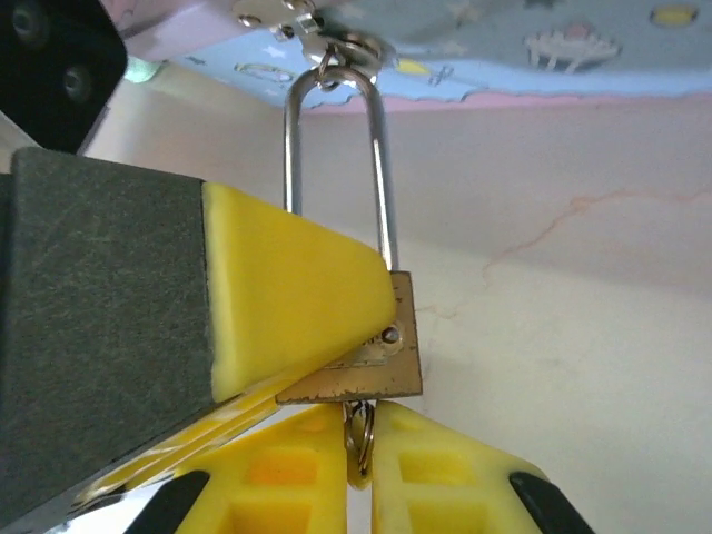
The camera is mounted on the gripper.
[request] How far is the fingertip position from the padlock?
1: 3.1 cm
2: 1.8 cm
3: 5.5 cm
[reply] 2
